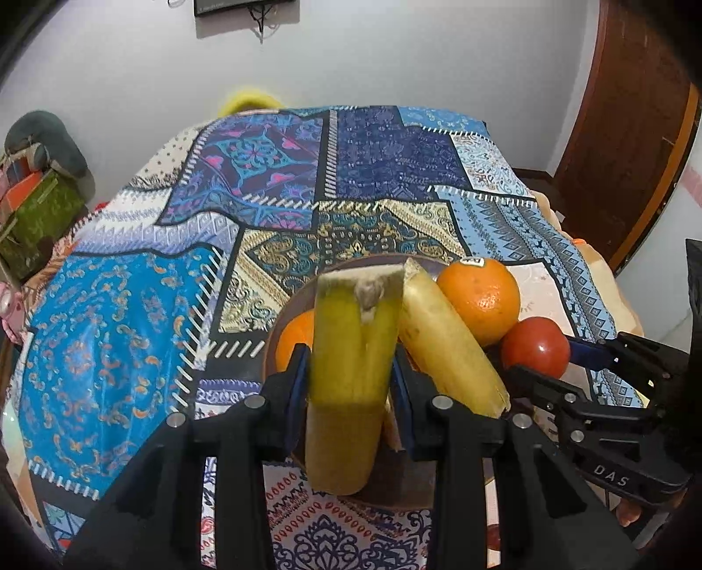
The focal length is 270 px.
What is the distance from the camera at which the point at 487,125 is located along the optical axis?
4.035 feet

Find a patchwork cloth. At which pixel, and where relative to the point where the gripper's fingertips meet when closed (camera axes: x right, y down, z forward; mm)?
[131, 329], offset (-179, 3, 32)

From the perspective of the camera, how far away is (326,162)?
349mm

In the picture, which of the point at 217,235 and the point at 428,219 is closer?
the point at 217,235

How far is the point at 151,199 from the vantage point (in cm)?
26.4

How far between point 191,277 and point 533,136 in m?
2.035

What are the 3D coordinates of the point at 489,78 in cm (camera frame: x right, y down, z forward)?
(73.0, -108.3, 98.0)

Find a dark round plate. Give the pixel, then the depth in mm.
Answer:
(395, 487), 117 mm

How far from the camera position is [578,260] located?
0.837 feet

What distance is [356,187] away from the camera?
324mm

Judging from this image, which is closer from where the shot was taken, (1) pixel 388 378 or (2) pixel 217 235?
(1) pixel 388 378

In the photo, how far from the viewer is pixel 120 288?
176 millimetres

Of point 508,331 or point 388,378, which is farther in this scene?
point 508,331

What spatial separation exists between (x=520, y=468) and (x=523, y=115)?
188.7cm

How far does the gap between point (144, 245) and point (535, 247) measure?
17.33 inches

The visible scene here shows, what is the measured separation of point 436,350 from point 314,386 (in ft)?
0.250

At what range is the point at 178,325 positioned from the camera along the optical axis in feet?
0.557

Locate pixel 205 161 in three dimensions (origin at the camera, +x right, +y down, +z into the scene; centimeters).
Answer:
(-18.8, -15.6, 28.5)

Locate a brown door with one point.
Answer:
[635,131]

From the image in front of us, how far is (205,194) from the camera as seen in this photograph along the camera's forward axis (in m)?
0.254
